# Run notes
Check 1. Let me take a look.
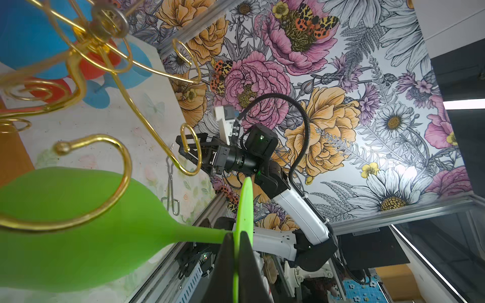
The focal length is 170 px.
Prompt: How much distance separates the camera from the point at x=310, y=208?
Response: 47.0 cm

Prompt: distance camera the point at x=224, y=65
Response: 78.7 cm

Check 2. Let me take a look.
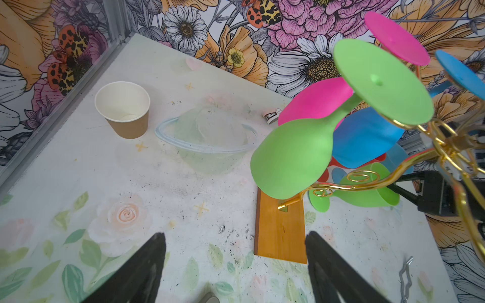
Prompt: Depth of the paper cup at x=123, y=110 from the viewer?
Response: 36.7 cm

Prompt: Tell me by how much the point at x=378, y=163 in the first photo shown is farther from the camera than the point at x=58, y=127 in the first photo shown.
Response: 33.0 cm

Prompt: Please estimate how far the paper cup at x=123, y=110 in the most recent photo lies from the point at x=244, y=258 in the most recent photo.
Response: 38.9 cm

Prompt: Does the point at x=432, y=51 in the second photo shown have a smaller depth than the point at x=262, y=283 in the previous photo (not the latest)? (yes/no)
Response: no

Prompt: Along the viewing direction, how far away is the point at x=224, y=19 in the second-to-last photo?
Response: 75.4 cm

